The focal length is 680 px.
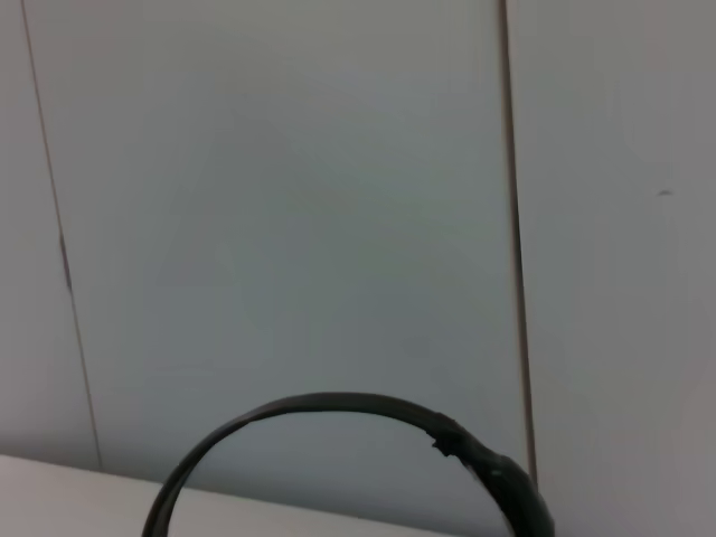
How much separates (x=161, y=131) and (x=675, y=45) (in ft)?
1.141

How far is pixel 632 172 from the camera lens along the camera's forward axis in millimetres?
350

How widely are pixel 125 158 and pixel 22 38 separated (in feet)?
0.453

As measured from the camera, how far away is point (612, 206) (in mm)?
358

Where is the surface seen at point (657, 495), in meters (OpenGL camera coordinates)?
(0.162, -0.125, -0.381)

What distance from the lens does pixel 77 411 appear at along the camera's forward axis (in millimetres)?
612

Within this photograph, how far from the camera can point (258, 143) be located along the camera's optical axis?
464 millimetres

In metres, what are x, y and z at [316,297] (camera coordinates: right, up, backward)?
(-0.034, -0.019, -0.467)

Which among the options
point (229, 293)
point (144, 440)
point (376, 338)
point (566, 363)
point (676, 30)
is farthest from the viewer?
point (144, 440)

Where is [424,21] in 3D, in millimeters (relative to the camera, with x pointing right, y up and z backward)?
(34, 142, -389)

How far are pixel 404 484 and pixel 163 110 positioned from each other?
0.318 metres

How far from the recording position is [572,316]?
0.381m

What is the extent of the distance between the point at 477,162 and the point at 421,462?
0.202 metres

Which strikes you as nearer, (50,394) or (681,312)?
(681,312)

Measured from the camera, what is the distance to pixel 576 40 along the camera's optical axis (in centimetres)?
35.0

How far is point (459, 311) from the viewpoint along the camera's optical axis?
1.367ft

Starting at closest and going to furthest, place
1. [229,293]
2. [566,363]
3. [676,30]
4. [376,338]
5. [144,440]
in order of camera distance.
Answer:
[676,30], [566,363], [376,338], [229,293], [144,440]

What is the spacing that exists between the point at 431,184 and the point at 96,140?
28.8cm

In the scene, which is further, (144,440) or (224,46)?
(144,440)

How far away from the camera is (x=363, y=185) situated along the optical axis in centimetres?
43.0

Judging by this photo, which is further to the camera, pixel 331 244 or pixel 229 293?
pixel 229 293

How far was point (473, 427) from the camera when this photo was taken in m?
0.429

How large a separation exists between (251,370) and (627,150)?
0.305 meters
